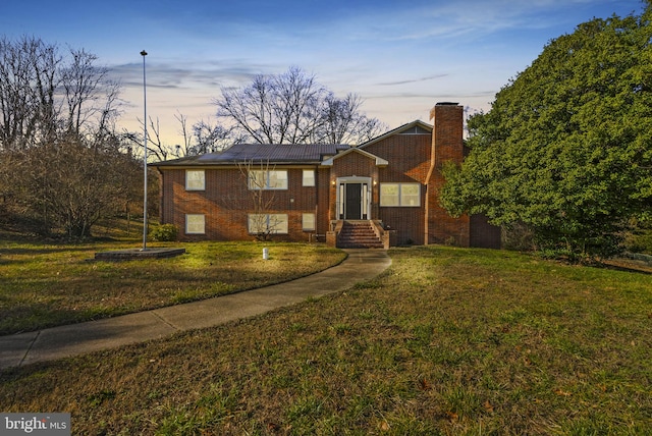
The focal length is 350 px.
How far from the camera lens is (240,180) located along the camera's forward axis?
2019 centimetres

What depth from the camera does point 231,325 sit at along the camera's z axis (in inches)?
191

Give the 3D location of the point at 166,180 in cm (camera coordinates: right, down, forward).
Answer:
(-933, -218, 2045)

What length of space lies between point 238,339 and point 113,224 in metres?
26.6

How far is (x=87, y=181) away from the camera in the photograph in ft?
61.7

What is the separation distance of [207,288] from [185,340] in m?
2.82

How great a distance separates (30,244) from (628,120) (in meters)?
23.0

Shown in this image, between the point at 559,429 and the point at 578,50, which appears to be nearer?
the point at 559,429

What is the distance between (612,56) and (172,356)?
14060 millimetres

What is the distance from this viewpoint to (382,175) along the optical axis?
19.5m

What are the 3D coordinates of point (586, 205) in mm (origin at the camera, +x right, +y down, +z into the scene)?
(8067, -395, 10836)

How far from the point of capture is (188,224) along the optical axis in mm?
20344

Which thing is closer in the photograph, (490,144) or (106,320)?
(106,320)

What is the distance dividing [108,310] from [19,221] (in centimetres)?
1976

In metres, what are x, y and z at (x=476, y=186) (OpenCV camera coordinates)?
(6.40, -1.32, 14.88)

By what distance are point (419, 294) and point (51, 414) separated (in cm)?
553

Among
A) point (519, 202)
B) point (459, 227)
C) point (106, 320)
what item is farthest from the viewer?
point (459, 227)

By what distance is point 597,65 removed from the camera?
435 inches

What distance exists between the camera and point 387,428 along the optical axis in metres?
2.59

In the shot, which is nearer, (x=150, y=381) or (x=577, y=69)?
(x=150, y=381)

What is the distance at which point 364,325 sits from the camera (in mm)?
4836

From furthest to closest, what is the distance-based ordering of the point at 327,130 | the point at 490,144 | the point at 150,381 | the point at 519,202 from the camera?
the point at 327,130
the point at 490,144
the point at 519,202
the point at 150,381

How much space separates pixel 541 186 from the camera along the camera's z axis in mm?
11484
